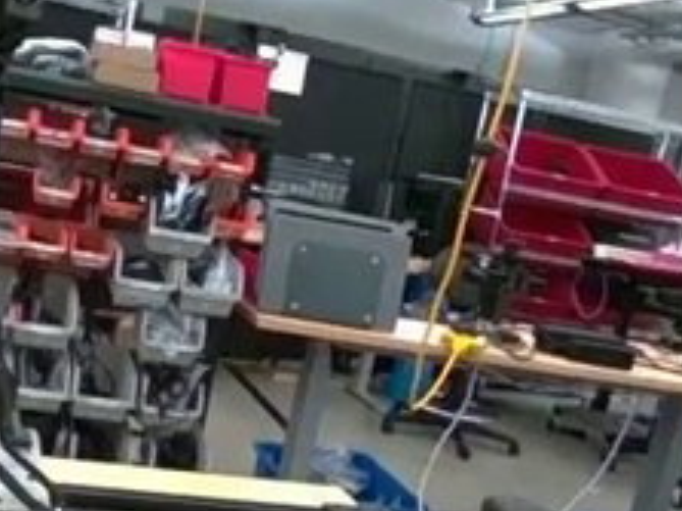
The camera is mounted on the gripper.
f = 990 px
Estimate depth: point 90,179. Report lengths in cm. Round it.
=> 224
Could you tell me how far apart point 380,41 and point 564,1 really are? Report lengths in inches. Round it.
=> 36
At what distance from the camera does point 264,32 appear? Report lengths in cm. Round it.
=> 510
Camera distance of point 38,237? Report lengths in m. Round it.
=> 2.19
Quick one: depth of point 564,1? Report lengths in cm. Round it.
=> 528
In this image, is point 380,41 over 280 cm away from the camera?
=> yes
